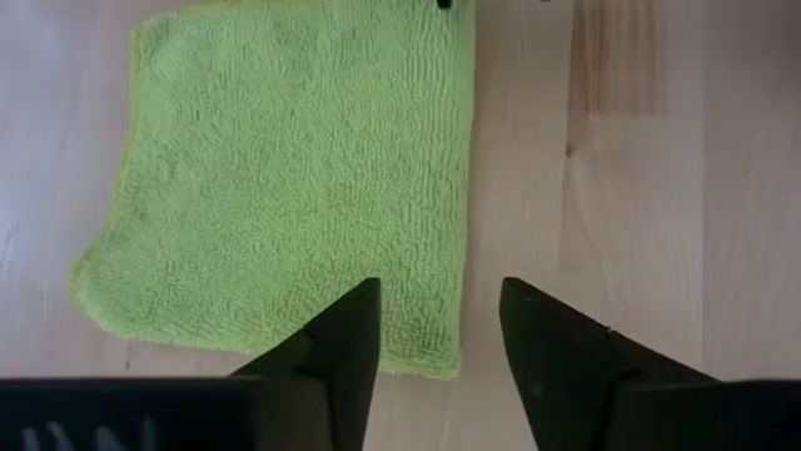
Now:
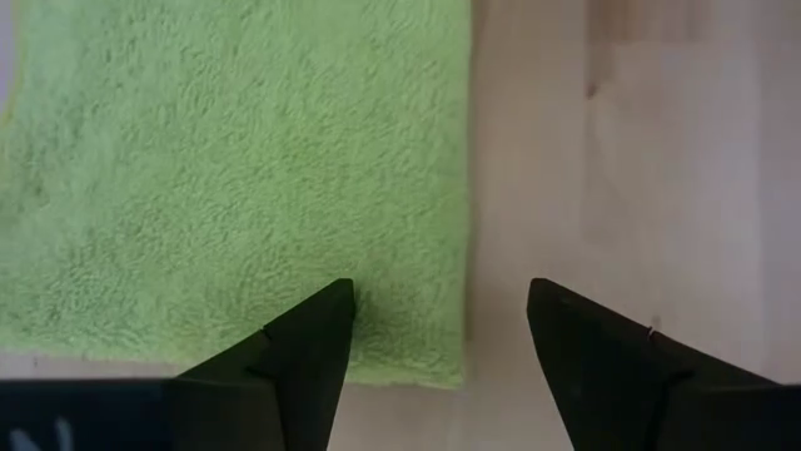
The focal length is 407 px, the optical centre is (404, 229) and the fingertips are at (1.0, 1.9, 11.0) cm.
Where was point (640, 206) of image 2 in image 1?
[608, 244]
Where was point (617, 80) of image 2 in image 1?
[593, 144]
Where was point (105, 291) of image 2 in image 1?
[189, 294]
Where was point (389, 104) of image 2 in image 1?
[409, 159]
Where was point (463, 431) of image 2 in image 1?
[455, 421]
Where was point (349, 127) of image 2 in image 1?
[377, 175]
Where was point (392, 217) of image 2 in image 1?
[407, 244]
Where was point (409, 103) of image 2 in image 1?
[424, 159]
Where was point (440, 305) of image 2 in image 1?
[442, 315]
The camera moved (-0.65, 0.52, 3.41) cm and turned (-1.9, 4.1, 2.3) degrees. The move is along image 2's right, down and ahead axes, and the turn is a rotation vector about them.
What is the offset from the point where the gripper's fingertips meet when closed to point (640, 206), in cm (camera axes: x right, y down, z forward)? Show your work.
Same point in image 1: (608, 244)
Lens distortion: small
Without the rotation = (608, 244) rotated by (1.9, -4.1, -2.3) degrees = (573, 223)
Disparity in x = 573 − 640 = -67 px
Pixels from centre = 573 − 404 = 169 px
Depth = (focal length × move right − pixels from centre × move ahead) / disparity = (407 × (-0.65) − 169 × 3.41) / (-67) = (-264.55 − 576.29) / (-67) = -840.84 / (-67) = 12.5 cm
Right of the camera = (x − centre x) × depth / focal length = (640 − 404) × 12.5 / 407 = 7.2 cm
Down from the camera = (y − centre y) × depth / focal length = (206 − 229) × 12.5 / 407 = -0.7 cm
Offset = (right, down, depth) − fingertips = (7.2, -0.7, 12.5) − (1.0, 1.9, 11.0) = (6.2, -2.6, 1.5) cm
Between the fingers? no
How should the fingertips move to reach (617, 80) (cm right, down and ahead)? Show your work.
Same point in image 1: (593, 144)
Lens distortion: small
Without the rotation = (593, 144) rotated by (1.9, -4.1, -2.3) degrees = (556, 126)
Disparity in x = 556 − 617 = -61 px
Pixels from centre = 556 − 404 = 152 px
Depth = (focal length × move right − pixels from centre × move ahead) / disparity = (407 × (-0.65) − 152 × 3.41) / (-61) = (-264.55 − 518.32) / (-61) = -782.87 / (-61) = 12.8 cm
Right of the camera = (x − centre x) × depth / focal length = (617 − 404) × 12.8 / 407 = 6.7 cm
Down from the camera = (y − centre y) × depth / focal length = (80 − 229) × 12.8 / 407 = -4.7 cm
Offset = (right, down, depth) − fingertips = (6.7, -4.7, 12.8) − (1.0, 1.9, 11.0) = (5.7, -6.6, 1.8) cm
Between the fingers? no
